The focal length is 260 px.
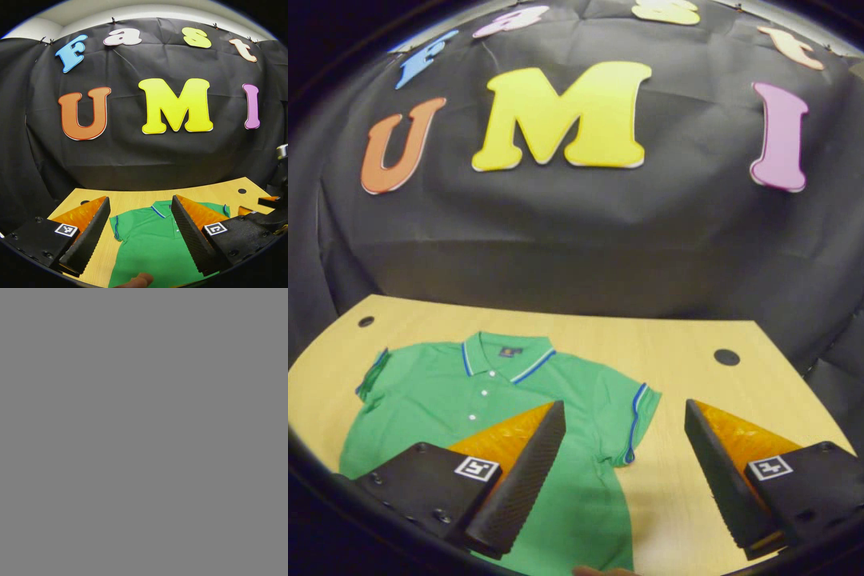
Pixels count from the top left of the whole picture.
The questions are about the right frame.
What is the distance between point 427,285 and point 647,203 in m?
0.573

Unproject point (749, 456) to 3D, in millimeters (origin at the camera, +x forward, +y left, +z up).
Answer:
(61, -63, -76)

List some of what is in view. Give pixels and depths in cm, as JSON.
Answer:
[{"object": "green polo shirt", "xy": [458, 400], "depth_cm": 32.9}, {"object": "wooden table", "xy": [681, 352], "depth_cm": 43.9}, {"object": "black cloth wall", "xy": [618, 239], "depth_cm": 49.3}]

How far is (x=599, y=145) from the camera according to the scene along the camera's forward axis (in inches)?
16.39

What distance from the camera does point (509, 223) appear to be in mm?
503

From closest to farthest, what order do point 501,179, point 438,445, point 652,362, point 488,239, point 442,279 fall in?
point 438,445, point 652,362, point 501,179, point 488,239, point 442,279

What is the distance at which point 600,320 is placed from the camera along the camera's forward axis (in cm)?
55.7

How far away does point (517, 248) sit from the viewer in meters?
0.528

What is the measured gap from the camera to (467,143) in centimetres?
43.8

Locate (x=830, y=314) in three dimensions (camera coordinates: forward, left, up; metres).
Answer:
(0.448, -0.703, -0.081)

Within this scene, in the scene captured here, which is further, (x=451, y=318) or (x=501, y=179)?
(x=451, y=318)

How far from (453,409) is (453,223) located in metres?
0.424

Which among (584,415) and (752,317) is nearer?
(584,415)

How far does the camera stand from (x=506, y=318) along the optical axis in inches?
22.33

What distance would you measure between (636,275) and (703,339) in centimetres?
20.8

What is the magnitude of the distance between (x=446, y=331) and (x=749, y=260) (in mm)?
689

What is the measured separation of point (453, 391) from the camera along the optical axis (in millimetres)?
346

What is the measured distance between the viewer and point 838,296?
420 mm
